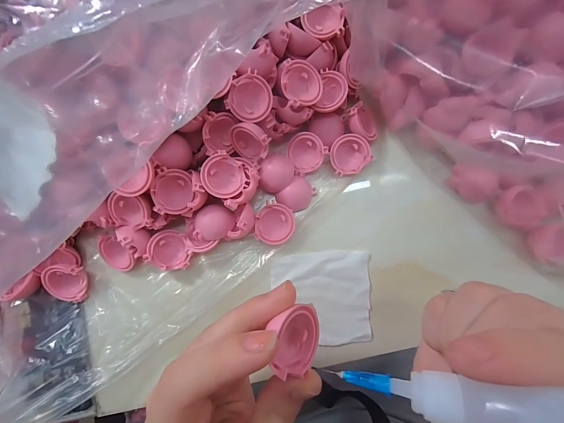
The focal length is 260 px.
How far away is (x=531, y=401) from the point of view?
0.244ft

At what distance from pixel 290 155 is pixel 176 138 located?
82 millimetres

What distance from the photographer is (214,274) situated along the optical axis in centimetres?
19.9

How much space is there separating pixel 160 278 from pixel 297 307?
5.36 inches

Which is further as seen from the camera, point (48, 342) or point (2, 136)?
point (48, 342)

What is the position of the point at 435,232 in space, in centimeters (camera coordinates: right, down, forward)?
(12.1, 1.6, 20.4)

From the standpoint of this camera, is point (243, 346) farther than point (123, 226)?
No

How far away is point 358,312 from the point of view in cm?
19.3

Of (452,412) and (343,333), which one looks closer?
(452,412)

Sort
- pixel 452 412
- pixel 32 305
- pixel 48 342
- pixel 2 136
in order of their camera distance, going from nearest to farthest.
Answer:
pixel 452 412, pixel 2 136, pixel 48 342, pixel 32 305

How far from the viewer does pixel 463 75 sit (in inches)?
6.82

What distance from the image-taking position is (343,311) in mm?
194

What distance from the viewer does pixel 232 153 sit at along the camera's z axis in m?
0.19

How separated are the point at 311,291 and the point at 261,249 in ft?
0.16

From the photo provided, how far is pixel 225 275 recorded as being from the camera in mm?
198

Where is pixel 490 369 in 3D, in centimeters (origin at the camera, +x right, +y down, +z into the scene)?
(6.1, 4.6, 7.6)

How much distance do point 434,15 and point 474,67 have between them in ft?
0.14

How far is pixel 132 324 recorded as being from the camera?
0.626 feet

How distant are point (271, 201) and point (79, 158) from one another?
0.13 m

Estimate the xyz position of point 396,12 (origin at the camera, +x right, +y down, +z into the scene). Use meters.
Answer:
(0.079, -0.137, 0.179)

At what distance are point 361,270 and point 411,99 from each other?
128 millimetres

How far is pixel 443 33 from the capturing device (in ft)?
0.56

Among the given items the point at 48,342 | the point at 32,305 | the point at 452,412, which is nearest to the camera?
the point at 452,412
